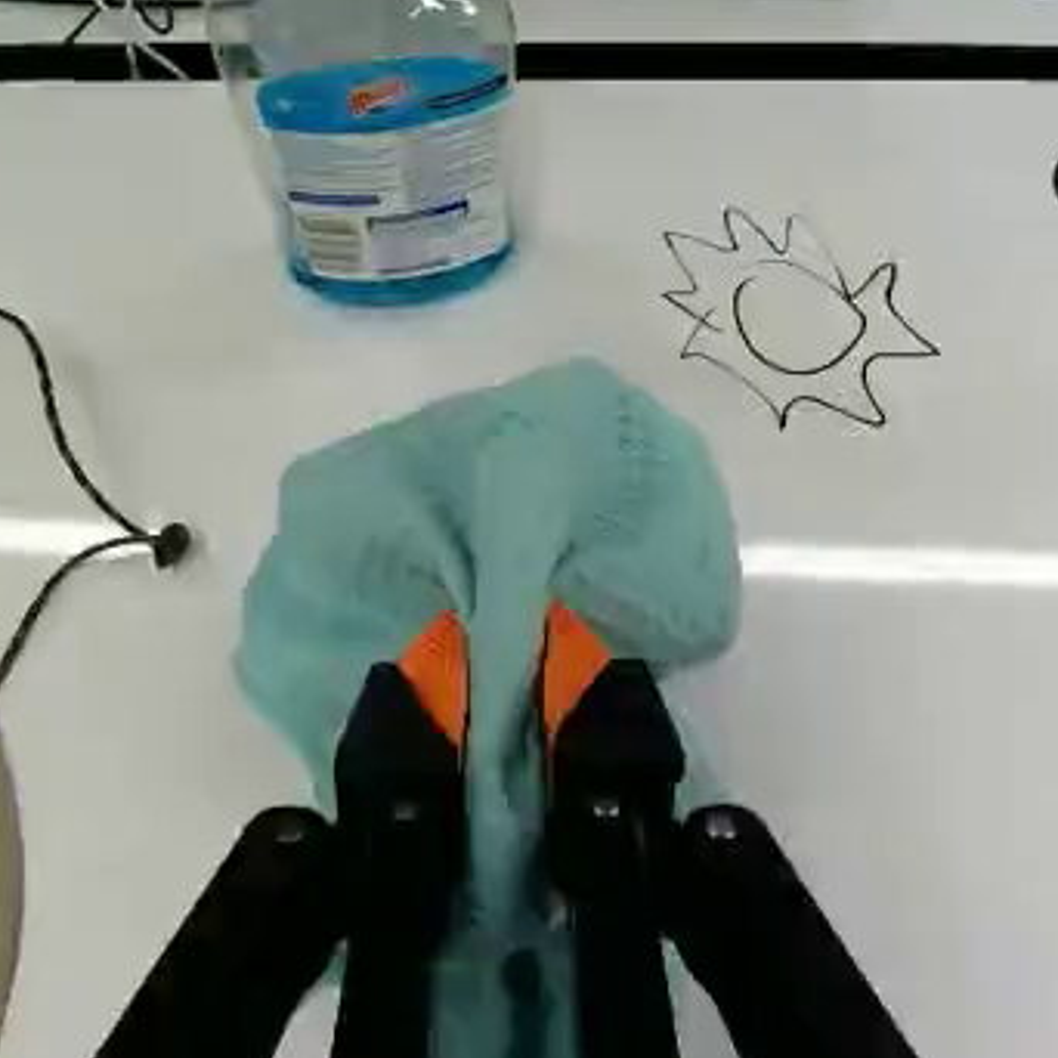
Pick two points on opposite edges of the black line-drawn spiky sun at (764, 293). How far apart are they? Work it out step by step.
Physical size ≈ 11.8 cm
Opposite edges: (681, 233), (874, 372)
Size in the image = √((874 − 681)² + (372 − 233)²) = 238 px
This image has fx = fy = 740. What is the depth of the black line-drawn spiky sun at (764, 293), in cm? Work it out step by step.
Depth = focal length × physical size ÷ size in the image = 740 × 11.8 ÷ 238 = 36.7 cm
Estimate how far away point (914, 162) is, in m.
0.40
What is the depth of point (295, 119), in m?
0.27
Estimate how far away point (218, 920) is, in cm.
10.7
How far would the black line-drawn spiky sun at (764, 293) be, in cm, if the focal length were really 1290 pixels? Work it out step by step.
Depth = focal length × physical size ÷ size in the image = 1290 × 11.8 ÷ 238 = 64.0 cm
